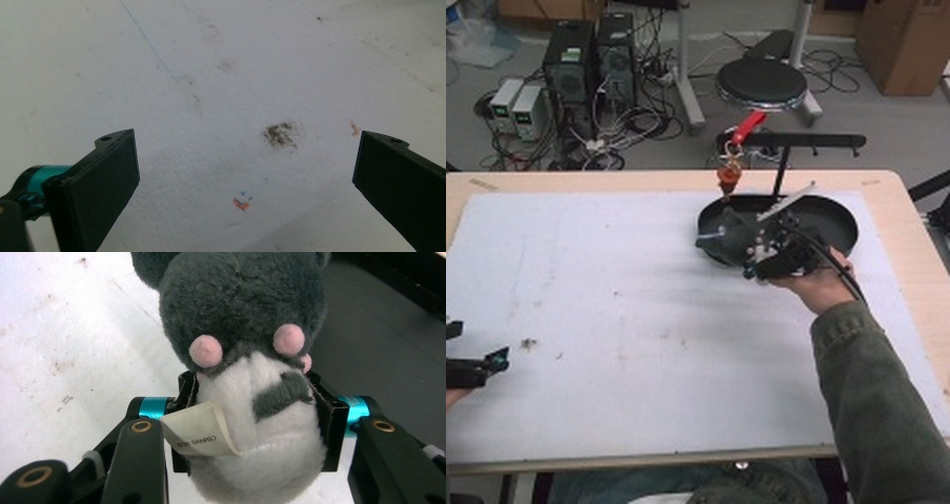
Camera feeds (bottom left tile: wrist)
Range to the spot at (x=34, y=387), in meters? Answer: Approximately 0.193 meters
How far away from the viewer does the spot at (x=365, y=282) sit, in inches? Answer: Approximately 8.6 inches
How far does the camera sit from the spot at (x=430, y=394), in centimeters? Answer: Approximately 18.7 centimeters
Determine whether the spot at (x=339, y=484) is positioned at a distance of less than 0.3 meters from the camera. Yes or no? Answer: Yes
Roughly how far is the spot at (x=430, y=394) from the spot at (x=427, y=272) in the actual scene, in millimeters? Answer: Approximately 109 millimeters
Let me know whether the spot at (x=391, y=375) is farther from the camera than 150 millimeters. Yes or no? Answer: Yes
